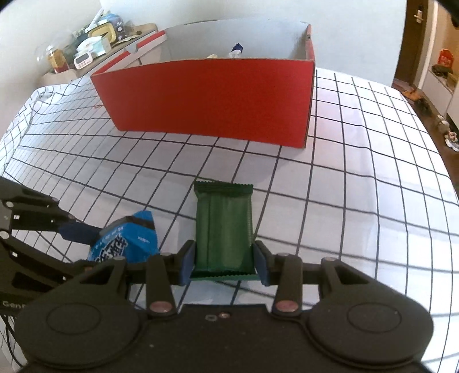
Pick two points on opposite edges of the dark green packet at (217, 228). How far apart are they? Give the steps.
Physical size ≈ 4.1 cm
Opposite edges: (196, 228), (252, 228)
Apparent size = 252 - 196 = 56 px
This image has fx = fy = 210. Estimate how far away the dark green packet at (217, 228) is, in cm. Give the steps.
Distance = focal length · physical size / apparent size = 210 · 4.1 / 56 = 15.4 cm
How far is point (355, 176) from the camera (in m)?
0.200
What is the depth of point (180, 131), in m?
0.271
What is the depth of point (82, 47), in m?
0.614
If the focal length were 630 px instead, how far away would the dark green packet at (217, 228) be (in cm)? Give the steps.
Distance = focal length · physical size / apparent size = 630 · 4.1 / 56 = 46.1 cm
